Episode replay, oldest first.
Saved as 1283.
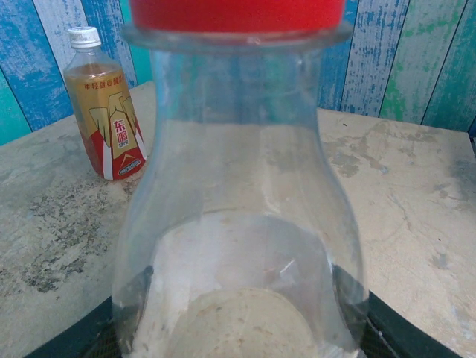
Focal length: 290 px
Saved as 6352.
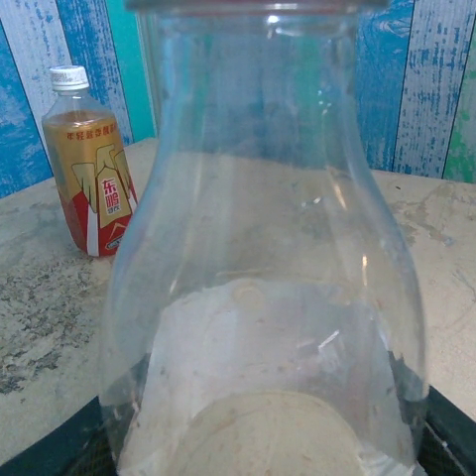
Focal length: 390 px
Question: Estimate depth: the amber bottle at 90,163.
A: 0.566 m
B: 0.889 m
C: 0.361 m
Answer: C: 0.361 m

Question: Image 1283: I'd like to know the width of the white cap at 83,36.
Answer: 0.020 m

